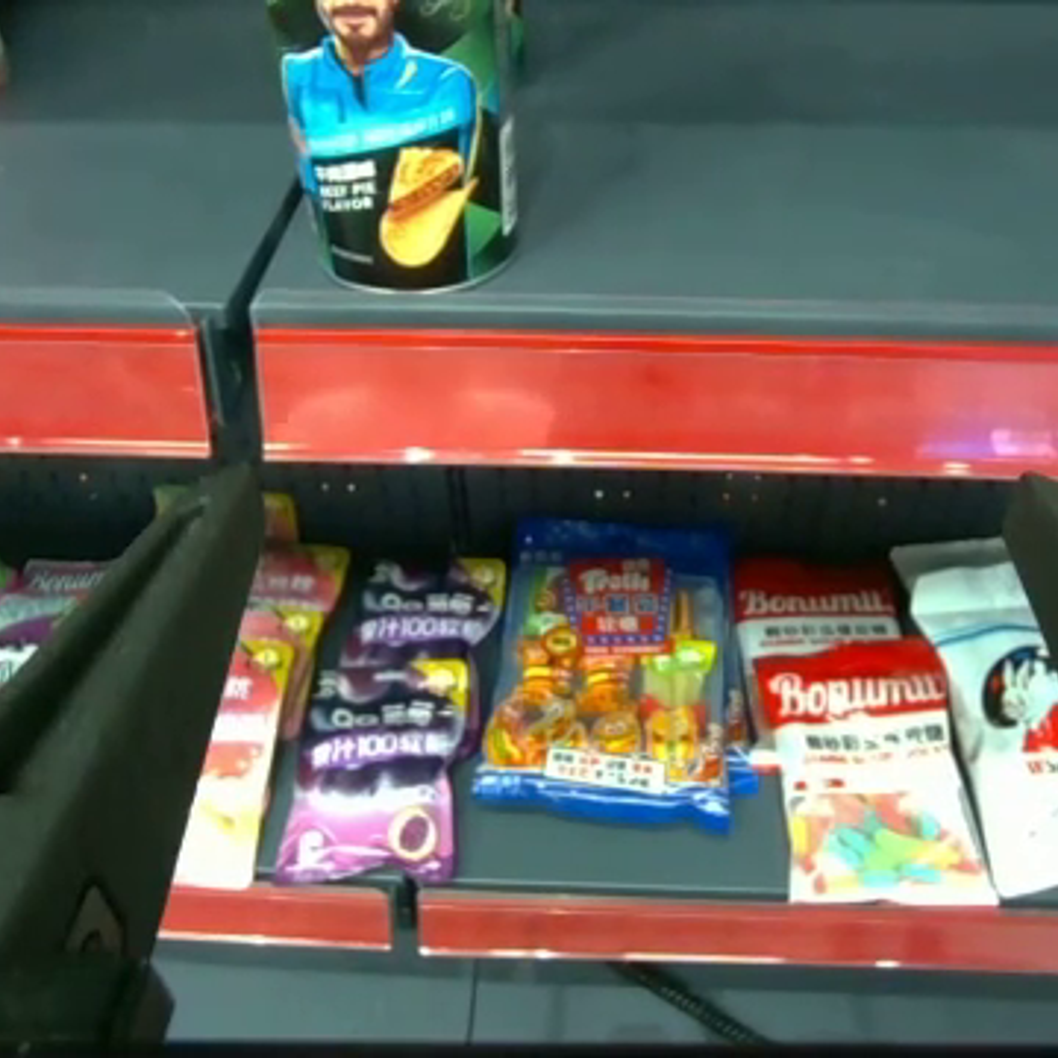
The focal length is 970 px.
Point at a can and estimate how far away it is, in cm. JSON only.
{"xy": [398, 63], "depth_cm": 24.7}
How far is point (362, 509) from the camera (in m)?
0.754
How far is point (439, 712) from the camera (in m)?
0.643
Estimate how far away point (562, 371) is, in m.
0.282
